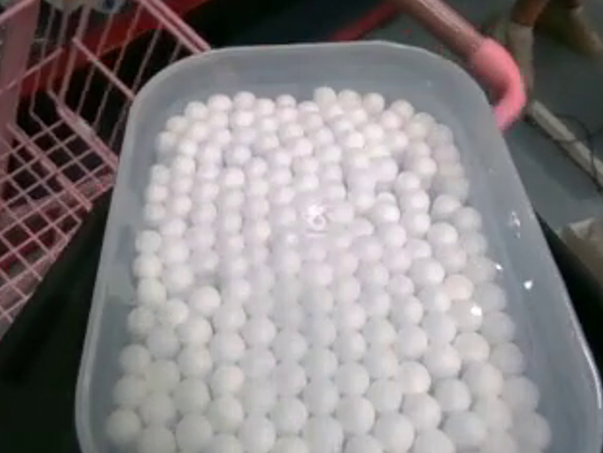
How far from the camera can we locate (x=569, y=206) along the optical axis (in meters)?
1.817

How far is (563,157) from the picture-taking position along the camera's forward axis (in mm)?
1860

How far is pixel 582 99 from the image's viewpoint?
2.021 metres

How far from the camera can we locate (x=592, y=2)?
2.180m
